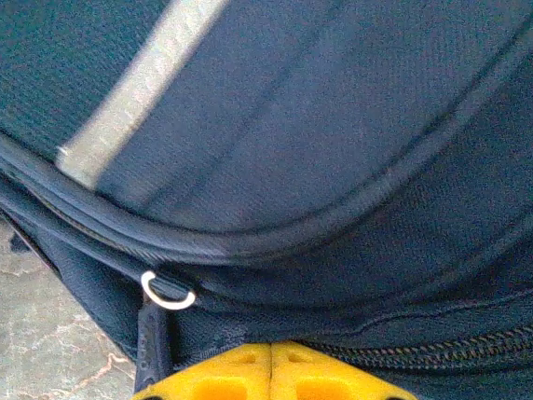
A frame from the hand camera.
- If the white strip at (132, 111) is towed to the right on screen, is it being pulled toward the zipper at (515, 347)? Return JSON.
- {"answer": "yes"}
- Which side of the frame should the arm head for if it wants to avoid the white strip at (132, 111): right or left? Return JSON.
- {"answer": "right"}
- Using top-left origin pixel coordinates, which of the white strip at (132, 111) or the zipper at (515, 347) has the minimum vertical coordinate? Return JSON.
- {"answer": "the white strip"}
